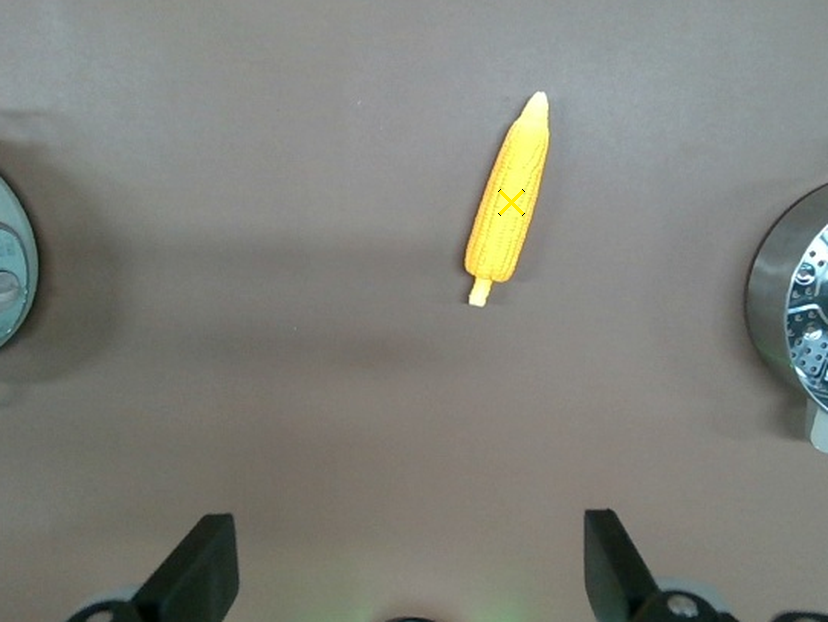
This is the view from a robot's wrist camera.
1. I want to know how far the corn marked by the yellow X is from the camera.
0.55 m
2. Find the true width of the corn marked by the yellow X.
0.05 m
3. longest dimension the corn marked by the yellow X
0.21 m
